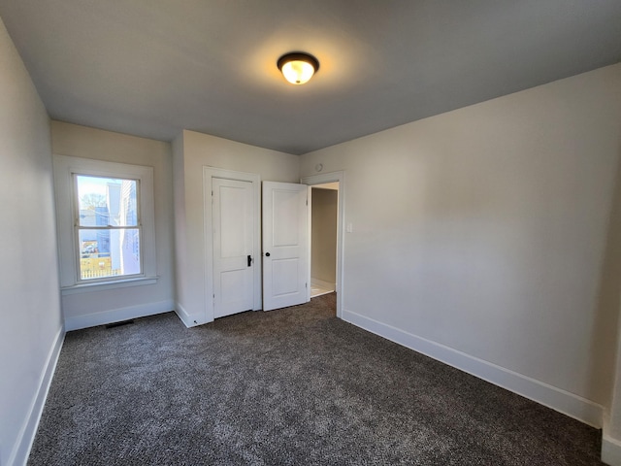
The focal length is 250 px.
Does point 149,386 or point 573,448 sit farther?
point 149,386

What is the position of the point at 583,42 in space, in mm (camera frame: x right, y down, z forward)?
(1665, -1162, 1541)

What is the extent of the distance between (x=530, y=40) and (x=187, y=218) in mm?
3575

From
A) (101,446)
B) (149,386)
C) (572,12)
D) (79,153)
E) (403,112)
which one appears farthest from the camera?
(79,153)

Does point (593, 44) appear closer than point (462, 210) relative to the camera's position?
Yes

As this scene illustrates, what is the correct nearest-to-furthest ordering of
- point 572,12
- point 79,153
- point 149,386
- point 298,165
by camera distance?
1. point 572,12
2. point 149,386
3. point 79,153
4. point 298,165

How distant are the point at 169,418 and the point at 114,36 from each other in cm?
258

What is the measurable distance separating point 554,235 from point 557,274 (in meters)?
0.30

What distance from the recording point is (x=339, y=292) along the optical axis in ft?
12.4

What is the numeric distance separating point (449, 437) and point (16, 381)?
2.76 metres

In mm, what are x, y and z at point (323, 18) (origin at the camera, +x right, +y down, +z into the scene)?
(73, -1195, 1412)

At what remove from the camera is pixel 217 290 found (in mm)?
3617

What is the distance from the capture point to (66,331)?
3.15 meters

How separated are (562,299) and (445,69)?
6.48 ft

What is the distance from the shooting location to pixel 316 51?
168 centimetres

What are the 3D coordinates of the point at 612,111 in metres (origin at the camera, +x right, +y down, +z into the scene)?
(2.10, -0.84, 1.75)

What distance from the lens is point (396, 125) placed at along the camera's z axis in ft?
9.74

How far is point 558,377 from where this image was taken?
6.52 ft

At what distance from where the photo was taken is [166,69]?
189 cm

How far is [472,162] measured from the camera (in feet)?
7.89

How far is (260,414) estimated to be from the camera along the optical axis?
1894mm

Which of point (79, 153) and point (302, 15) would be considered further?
point (79, 153)

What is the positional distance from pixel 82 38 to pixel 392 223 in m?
3.05
